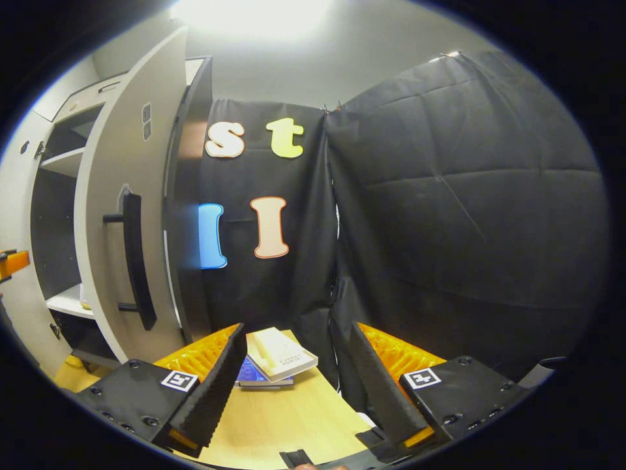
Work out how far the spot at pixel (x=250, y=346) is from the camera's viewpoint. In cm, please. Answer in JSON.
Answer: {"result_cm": 57.8}
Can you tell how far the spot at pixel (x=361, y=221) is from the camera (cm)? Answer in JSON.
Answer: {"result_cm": 83.9}
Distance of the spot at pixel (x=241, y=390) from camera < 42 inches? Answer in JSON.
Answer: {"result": true}
